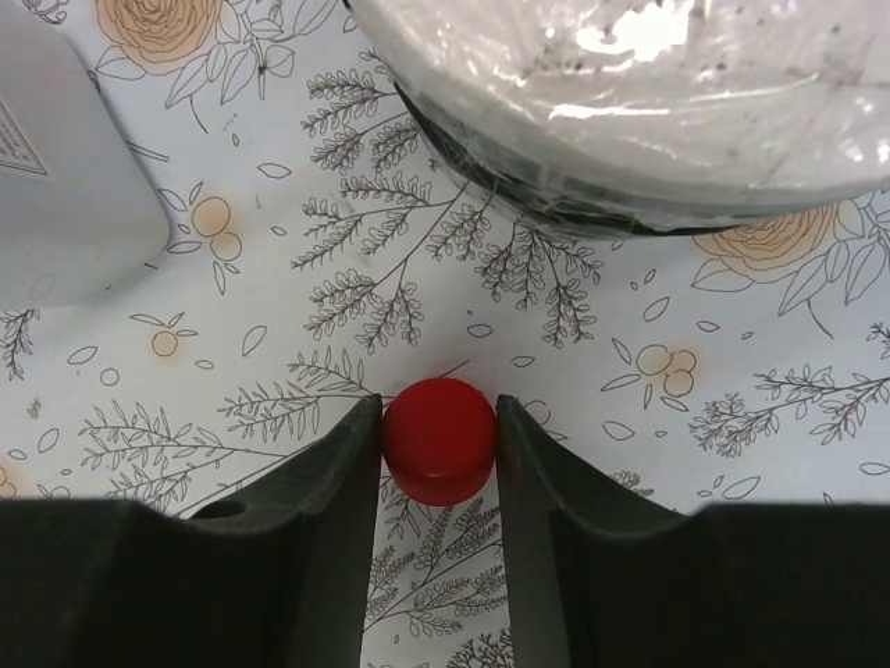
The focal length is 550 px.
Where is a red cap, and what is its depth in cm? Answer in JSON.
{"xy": [440, 427], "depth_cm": 14.6}
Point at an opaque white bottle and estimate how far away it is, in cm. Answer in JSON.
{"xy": [81, 215], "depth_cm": 12.6}
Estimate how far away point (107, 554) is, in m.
0.034
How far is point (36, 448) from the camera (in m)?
0.179
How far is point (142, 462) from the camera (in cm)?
17.5
